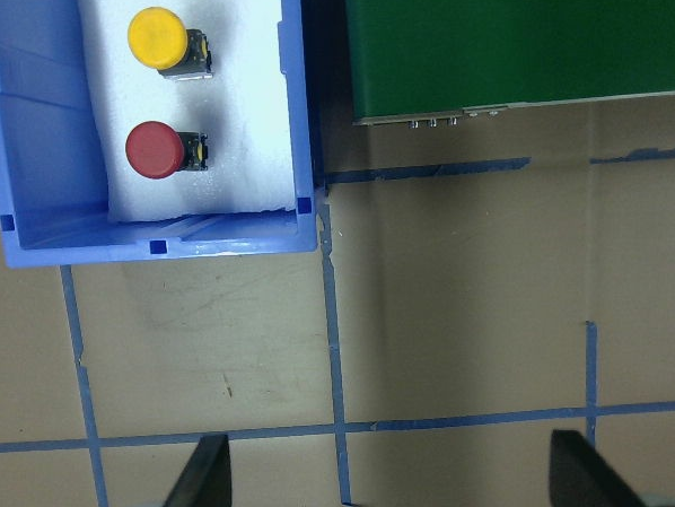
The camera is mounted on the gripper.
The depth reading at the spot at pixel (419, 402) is 50cm.
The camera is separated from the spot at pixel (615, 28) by 37cm.
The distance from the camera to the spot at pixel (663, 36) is 37cm.
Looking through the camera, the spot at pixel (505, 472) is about 51cm away.
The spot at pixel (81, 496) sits 52cm from the camera.
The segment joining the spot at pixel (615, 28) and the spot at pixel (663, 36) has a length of 4cm.
